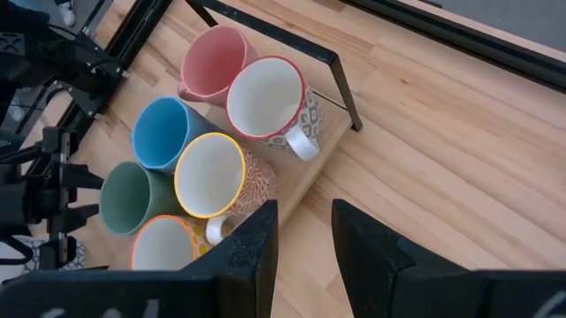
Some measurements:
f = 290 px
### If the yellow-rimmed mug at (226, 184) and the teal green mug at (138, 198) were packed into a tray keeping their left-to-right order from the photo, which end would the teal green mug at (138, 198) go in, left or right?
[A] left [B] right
A

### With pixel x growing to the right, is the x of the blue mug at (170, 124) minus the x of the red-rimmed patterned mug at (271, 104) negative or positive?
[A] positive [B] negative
B

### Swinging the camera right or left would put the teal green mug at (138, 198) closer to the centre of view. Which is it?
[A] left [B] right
A

